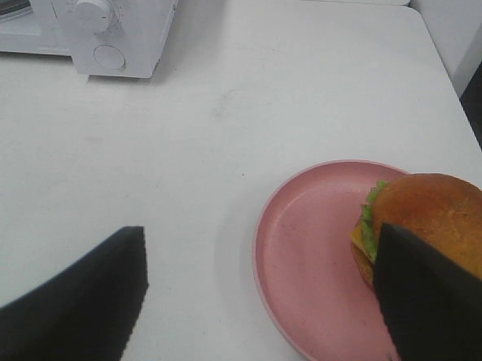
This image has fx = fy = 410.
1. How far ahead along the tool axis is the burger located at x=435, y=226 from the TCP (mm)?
129 mm.
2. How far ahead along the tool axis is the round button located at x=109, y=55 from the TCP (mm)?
398 mm.
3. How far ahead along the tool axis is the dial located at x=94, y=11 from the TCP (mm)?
351 mm.
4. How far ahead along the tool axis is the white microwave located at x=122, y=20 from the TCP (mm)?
374 mm.
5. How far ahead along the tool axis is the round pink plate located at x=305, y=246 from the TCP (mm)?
217 mm.
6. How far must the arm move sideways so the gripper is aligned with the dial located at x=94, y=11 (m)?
0.165 m to the left.
